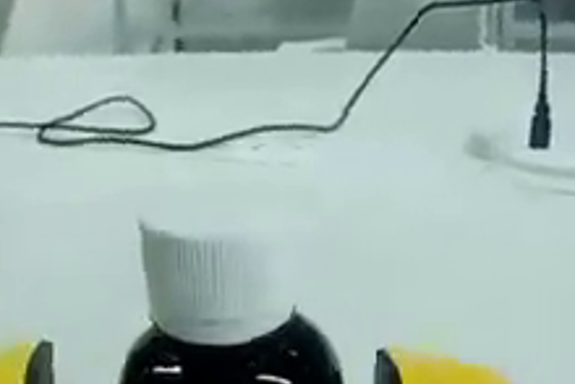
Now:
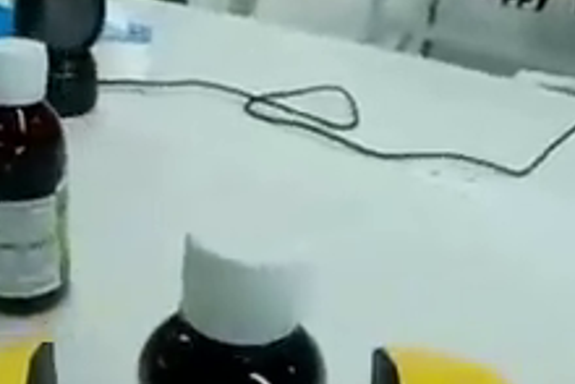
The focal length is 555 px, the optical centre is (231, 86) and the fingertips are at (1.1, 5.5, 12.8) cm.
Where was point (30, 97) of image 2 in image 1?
out of view
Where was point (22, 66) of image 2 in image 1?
out of view
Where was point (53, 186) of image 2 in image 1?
out of view
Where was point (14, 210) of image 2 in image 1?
out of view
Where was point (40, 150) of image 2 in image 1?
out of view
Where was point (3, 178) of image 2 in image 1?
out of view
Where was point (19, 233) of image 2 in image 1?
out of view
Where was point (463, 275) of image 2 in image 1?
[331, 230]
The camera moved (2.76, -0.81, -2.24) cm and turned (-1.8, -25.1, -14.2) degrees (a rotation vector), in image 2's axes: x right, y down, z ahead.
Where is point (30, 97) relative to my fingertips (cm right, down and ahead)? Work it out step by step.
Match in image 1: out of view, so can't triangulate
Depth by eye ≈ 20.2 cm
Right of the camera ≈ -7.7 cm
Down from the camera ≈ 0.5 cm
From the fingertips = (right, down, depth) - fingertips = (-7.7, 0.5, 20.2) - (1.1, 5.5, 12.8) = (-8.8, -5.0, 7.4) cm
Is that point where the fingertips would close? no
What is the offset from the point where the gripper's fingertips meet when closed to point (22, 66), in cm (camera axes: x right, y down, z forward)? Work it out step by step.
Match in image 1: out of view, so can't triangulate
Depth by eye ≈ 19.9 cm
Right of the camera ≈ -7.9 cm
Down from the camera ≈ -0.7 cm
From the fingertips = (right, down, depth) - fingertips = (-7.9, -0.7, 19.9) - (1.1, 5.5, 12.8) = (-9.0, -6.2, 7.1) cm
Is that point where the fingertips would close? no
